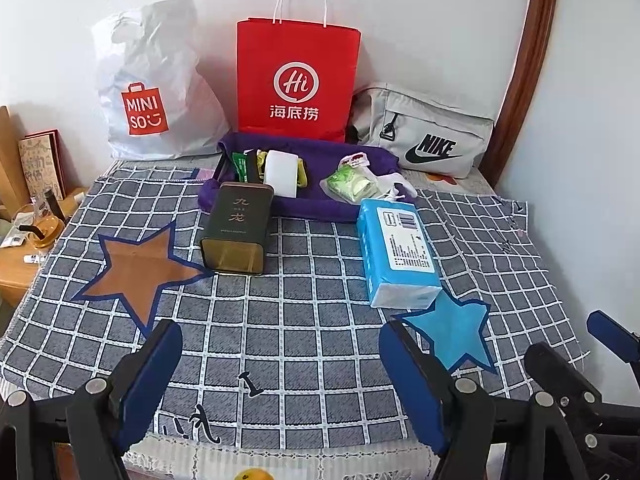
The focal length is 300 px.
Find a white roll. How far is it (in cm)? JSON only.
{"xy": [281, 173], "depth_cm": 47.6}
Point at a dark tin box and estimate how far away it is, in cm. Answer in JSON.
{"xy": [238, 227], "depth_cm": 37.2}
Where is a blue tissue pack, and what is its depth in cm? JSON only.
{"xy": [396, 254], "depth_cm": 36.7}
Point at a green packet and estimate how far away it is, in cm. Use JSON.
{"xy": [349, 185], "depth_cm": 49.5}
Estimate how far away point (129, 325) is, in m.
0.33
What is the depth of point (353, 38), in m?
0.46
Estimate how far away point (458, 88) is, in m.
0.62
